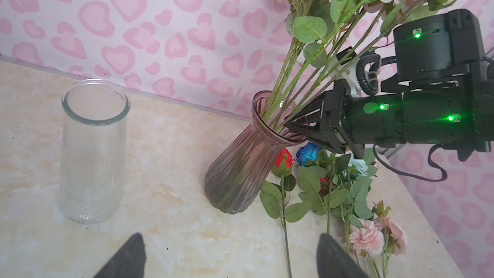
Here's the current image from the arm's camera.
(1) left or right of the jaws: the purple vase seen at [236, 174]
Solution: Right.
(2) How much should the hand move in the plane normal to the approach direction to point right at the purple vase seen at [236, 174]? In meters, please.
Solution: Right: 0.017 m, down: 0.189 m.
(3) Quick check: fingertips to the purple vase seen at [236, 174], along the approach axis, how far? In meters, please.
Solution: About 0.258 m.
